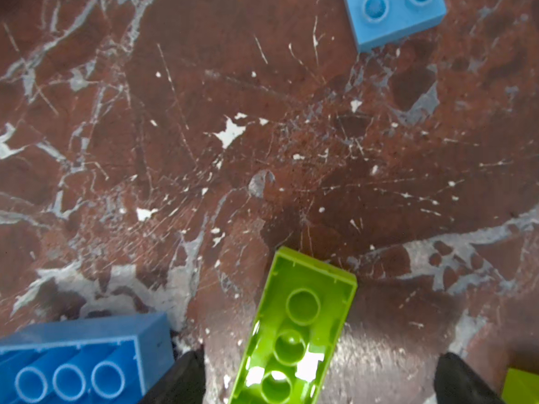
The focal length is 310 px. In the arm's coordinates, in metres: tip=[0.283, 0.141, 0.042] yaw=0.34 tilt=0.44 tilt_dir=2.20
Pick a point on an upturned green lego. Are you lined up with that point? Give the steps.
Upturned green lego: pixel (292, 345)
Where the gripper would land: (320, 329)
Error right in the image ≈ -0.011 m
Error up in the image ≈ -0.008 m
Image right, in the arm's axes = (cos(yaw), sin(yaw)) = (cos(0.34), sin(0.34)) = (0.943, 0.333)
Image up, in the arm's axes = (-sin(yaw), cos(yaw)) = (-0.333, 0.943)
Move = error right × image right + error up × image up = -0.011 × (0.943, 0.333) + (-0.008) × (-0.333, 0.943) = (-0.008, -0.011) m
Target = tip + move = (0.283, 0.141) + (-0.008, -0.011) = (0.275, 0.130) m
Distance to move = √((-0.008)² + (-0.011)²) = 0.014 m
Lined up (within 0.02 m)? 0.014 < 0.02, so yes
